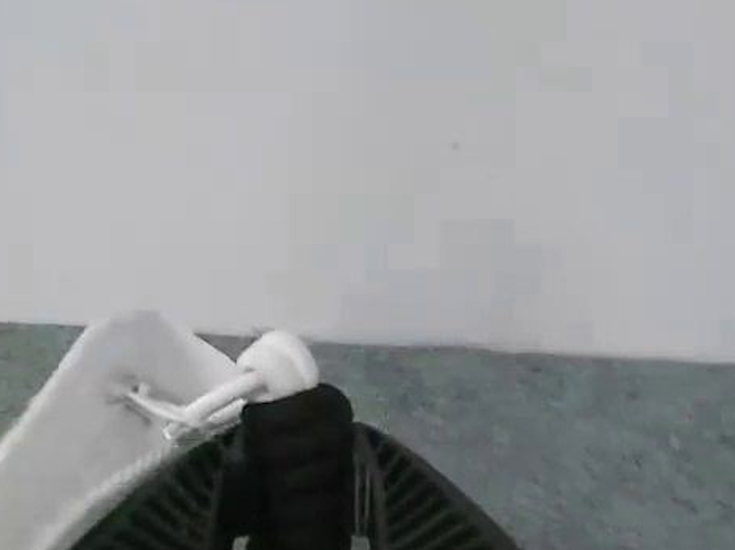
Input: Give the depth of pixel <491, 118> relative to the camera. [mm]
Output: 427 millimeters.
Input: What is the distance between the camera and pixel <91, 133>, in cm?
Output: 43.1 centimeters.
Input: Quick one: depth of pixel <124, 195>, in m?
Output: 0.454 meters.
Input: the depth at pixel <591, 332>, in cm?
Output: 52.2 centimeters.
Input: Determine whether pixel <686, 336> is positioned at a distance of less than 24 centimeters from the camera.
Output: No.
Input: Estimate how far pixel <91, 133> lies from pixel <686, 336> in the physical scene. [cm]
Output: 42.9 centimeters.
